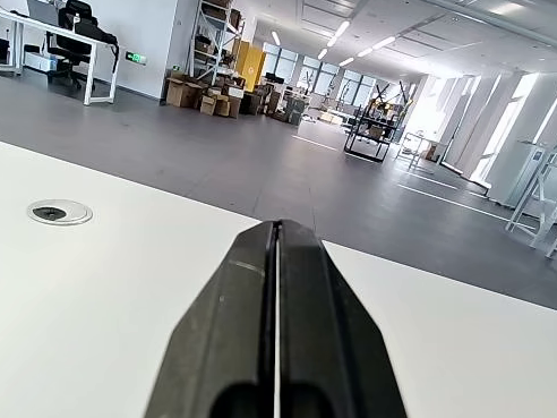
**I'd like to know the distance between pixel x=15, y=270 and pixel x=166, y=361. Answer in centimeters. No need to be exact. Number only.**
28

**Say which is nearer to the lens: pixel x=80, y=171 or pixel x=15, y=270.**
pixel x=15, y=270

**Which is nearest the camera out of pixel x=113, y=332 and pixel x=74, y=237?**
pixel x=113, y=332

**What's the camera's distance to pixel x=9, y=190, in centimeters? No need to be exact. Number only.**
37

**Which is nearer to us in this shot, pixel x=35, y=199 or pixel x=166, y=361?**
pixel x=166, y=361

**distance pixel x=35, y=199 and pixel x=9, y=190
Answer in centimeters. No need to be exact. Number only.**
3

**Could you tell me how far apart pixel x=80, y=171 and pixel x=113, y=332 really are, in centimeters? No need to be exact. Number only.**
30

